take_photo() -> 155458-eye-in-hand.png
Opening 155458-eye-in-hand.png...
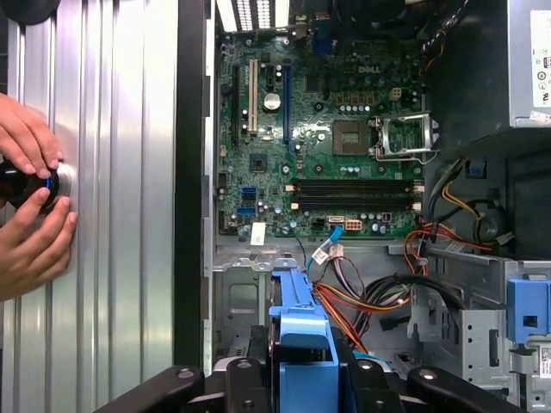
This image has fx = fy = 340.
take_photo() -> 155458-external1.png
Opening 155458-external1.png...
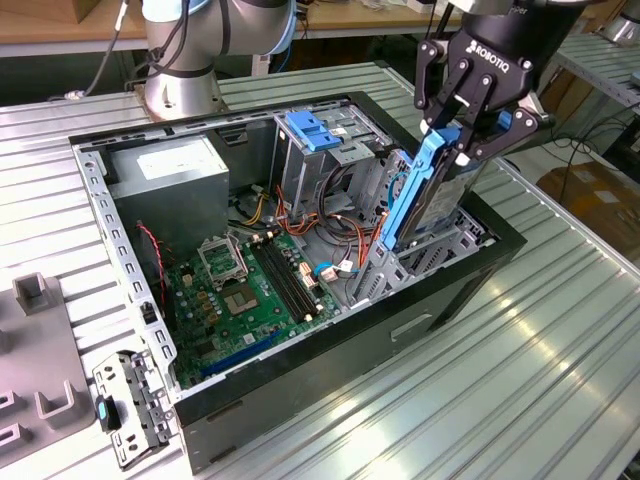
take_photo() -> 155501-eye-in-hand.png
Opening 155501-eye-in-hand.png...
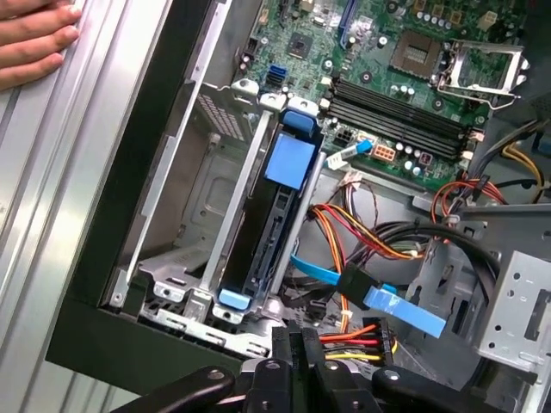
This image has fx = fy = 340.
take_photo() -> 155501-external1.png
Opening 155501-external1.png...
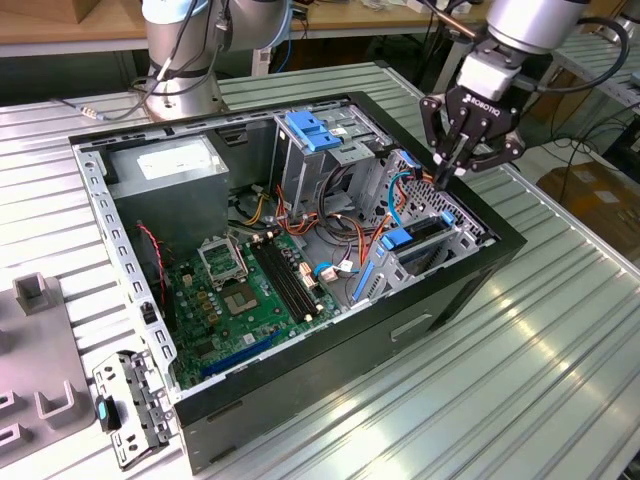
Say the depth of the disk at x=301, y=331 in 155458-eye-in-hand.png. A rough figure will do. About 12 cm.
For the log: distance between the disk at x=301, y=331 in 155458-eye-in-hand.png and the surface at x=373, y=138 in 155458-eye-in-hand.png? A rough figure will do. It's about 33 cm.
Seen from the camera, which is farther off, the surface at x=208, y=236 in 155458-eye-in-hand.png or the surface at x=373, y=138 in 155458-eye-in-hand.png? The surface at x=373, y=138 in 155458-eye-in-hand.png is further away.
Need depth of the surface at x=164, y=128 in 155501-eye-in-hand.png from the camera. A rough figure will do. That's 17 cm.
